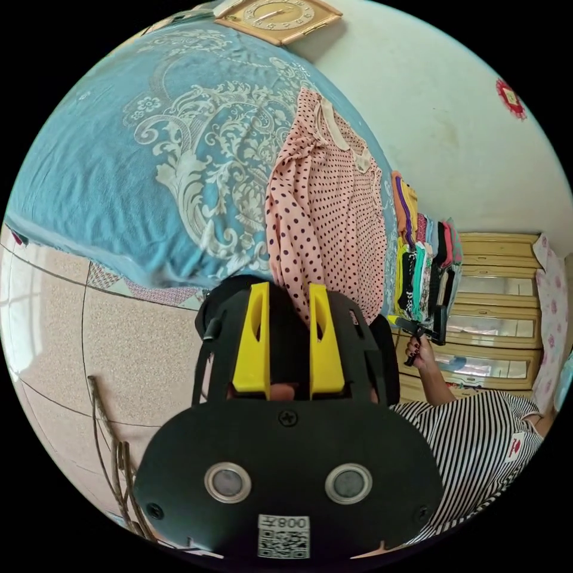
The range from the camera to the surface at column 407, row 205 is 77.4 cm.
The camera is separated from the surface at column 426, row 222 by 108.0 cm.
Of the surface at column 347, row 373 and the surface at column 257, row 246, the one farther from the camera is the surface at column 257, row 246.
